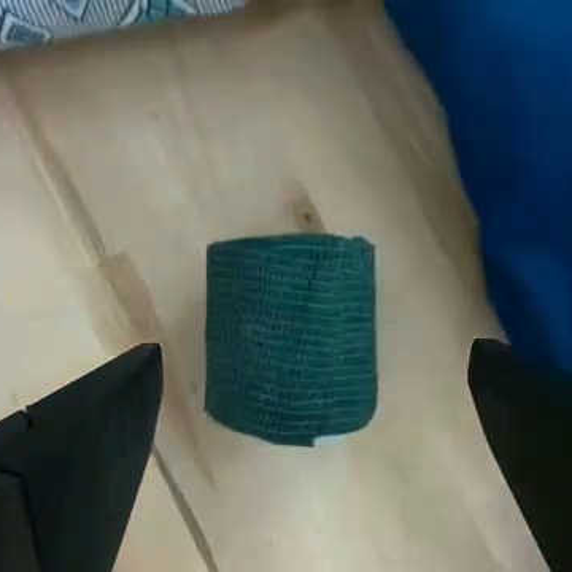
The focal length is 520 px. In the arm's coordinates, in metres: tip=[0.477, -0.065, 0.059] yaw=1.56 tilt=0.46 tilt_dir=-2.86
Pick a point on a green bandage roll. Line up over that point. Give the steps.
Green bandage roll: pixel (291, 364)
Where the gripper would land: (334, 364)
Error right in the picture ≈ -0.011 m
Error up in the picture ≈ 0.000 m
Picture right, in the arm's axes = (cos(yaw), sin(yaw)) = (cos(1.56), sin(1.56)) = (0.011, 1.000)
Picture up, in the arm's axes = (-sin(yaw), cos(yaw)) = (-1.000, 0.011)
Move = error right * picture right + error up * picture up = -0.011 * (0.011, 1.000) + 0.000 * (-1.000, 0.011) = (0.000, -0.011) m
New position = tip + move = (0.477, -0.065) + (0.000, -0.011) = (0.477, -0.076) m
Length of the move = sqrt(0.000^2 + (-0.011)^2) = 0.011 m
Lined up before the move (within 0.02 m)? 0.011 < 0.02, so yes
